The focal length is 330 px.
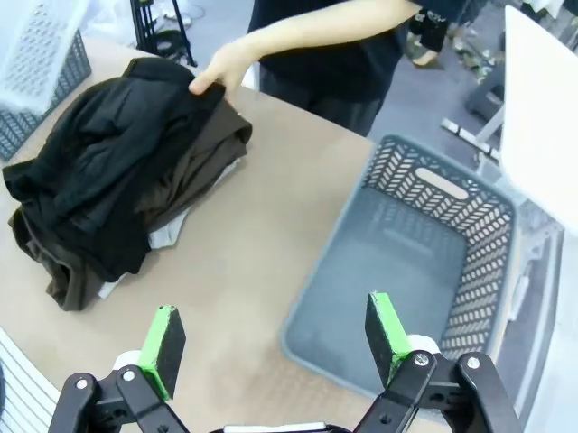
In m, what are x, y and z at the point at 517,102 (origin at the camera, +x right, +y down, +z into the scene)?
(0.611, -0.326, 0.678)

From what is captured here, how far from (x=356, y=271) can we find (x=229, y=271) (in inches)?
6.85

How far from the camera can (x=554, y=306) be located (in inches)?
52.28

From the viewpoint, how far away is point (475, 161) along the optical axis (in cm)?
170.1

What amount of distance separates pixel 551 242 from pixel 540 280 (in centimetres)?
29.9

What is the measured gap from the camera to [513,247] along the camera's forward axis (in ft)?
1.134

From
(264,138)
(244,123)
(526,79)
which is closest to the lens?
(244,123)

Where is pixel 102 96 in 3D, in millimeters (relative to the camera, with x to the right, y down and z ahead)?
(-252, -174, 373)

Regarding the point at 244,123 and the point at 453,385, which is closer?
the point at 453,385

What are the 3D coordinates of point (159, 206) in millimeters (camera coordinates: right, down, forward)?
(-161, -23, 389)

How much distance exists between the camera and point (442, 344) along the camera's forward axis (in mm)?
406

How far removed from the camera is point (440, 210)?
1.527 feet

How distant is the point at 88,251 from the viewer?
0.352 m

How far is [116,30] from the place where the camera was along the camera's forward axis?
6.009 feet

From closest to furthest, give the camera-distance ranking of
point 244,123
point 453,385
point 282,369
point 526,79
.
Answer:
point 453,385, point 282,369, point 244,123, point 526,79

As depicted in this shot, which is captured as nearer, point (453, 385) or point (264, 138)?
point (453, 385)

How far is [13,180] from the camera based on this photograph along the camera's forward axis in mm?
265

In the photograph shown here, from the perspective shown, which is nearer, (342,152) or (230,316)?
(230,316)

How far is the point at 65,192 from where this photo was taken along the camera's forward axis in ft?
1.024

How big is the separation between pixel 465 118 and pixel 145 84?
2055 mm

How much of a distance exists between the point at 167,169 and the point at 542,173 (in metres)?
0.754

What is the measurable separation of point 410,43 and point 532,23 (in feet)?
3.908

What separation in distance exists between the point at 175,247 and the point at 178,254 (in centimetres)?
1.2
